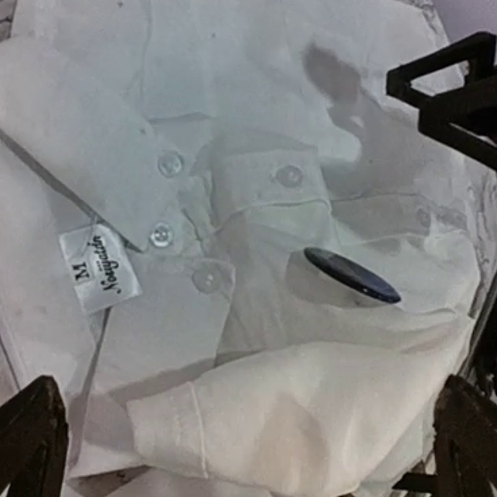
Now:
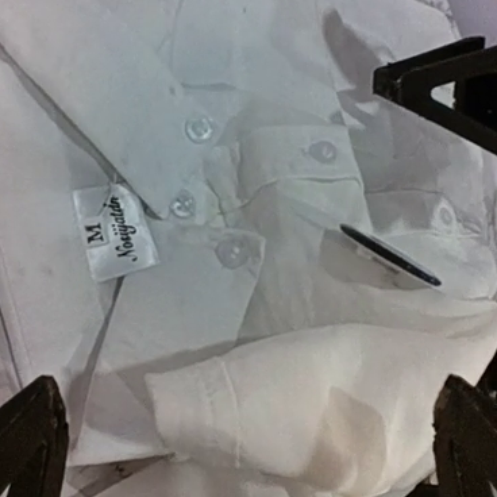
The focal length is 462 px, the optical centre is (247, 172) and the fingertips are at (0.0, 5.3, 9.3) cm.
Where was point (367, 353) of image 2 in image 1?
[326, 371]
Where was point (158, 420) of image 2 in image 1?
[136, 442]
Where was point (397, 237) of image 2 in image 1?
[375, 242]
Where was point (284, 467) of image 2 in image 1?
[246, 477]
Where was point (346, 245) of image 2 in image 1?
[309, 269]
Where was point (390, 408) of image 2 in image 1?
[346, 422]
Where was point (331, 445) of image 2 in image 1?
[288, 456]
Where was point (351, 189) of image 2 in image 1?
[317, 210]
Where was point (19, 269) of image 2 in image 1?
[17, 310]
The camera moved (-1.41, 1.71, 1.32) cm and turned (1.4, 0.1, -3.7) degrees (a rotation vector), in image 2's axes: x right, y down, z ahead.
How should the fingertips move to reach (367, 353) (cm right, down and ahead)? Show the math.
Same point in image 1: (326, 371)
Lens distortion: too large to triangulate
Depth: about 12.6 cm
Right of the camera: about 3.6 cm
Down from the camera: about 5.3 cm
Offset = (right, down, depth) - fingertips = (3.6, 5.3, 12.6) - (0.0, 5.3, 9.3) = (3.6, 0.0, 3.3) cm
If I closed now, would that point be between the fingertips? no
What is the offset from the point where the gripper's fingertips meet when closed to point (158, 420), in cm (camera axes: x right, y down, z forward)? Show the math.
Same point in image 1: (136, 442)
Lens distortion: too large to triangulate
Depth: about 8.7 cm
Right of the camera: about -1.9 cm
Down from the camera: about 5.3 cm
Offset = (right, down, depth) - fingertips = (-1.9, 5.3, 8.7) - (0.0, 5.3, 9.3) = (-1.9, 0.0, -0.6) cm
If I closed now, would that point be between the fingertips? yes
